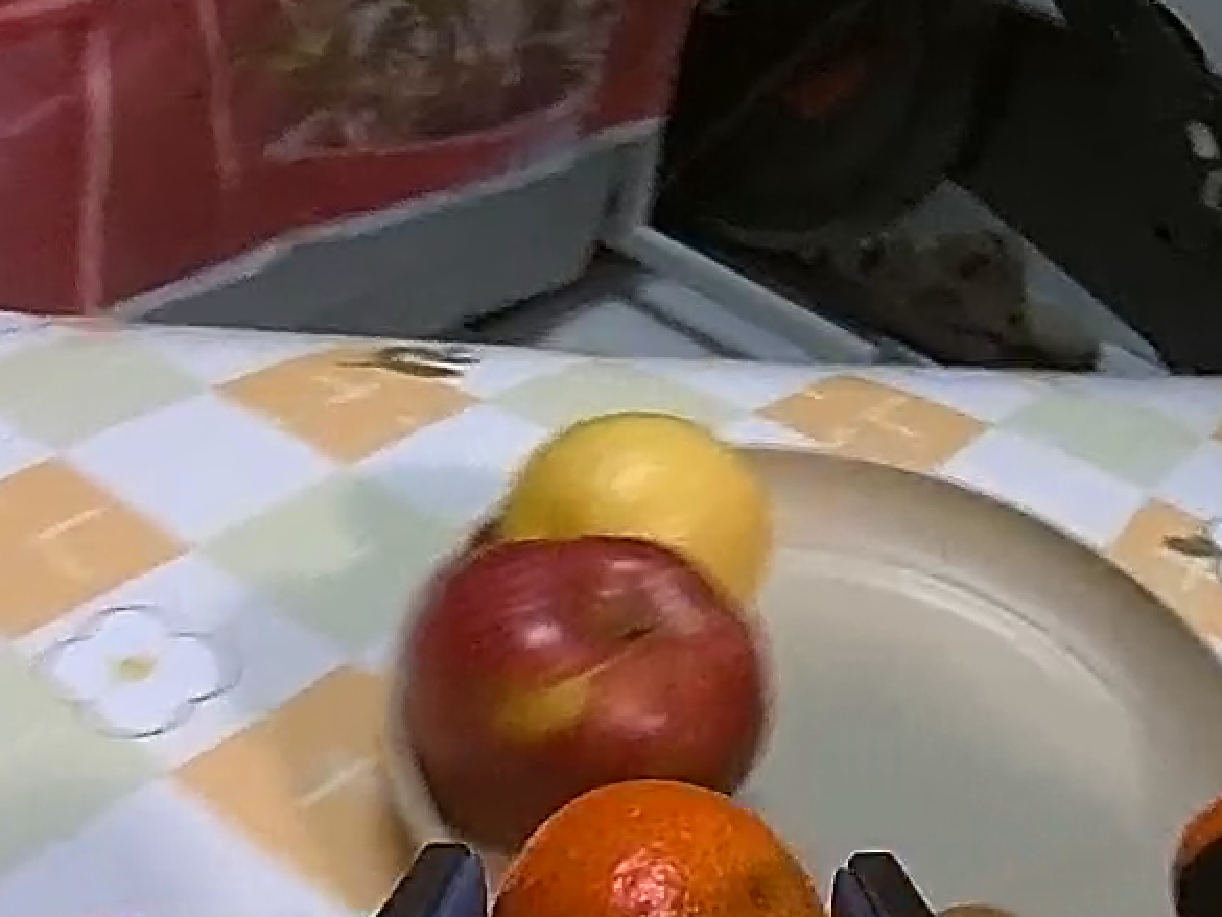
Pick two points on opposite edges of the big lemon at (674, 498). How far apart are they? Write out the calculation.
Actual span ≈ 5.6 cm
Endpoints: (528, 460), (769, 524)
Span in the image = sqrt((769 - 528)^2 + (524 - 460)^2) = 249 px
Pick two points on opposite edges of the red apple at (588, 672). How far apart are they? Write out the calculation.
Actual span ≈ 6.8 cm
Endpoints: (403, 723), (750, 629)
Span in the image = sqrt((750 - 403)^2 + (723 - 629)^2) = 360 px
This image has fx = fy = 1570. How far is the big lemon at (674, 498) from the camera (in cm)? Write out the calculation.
Depth = focal length * actual span / span in the image = 1570 * 5.6 / 249 = 35.3 cm
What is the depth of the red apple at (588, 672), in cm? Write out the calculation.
Depth = focal length * actual span / span in the image = 1570 * 6.8 / 360 = 29.7 cm
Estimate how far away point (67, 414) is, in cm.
41.5
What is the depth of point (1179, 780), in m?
0.35
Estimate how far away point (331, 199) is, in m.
1.11
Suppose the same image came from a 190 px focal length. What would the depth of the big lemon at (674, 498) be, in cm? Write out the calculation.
Depth = focal length * actual span / span in the image = 190 * 5.6 / 249 = 4.3 cm
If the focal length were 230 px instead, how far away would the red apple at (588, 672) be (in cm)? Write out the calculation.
Depth = focal length * actual span / span in the image = 230 * 6.8 / 360 = 4.3 cm
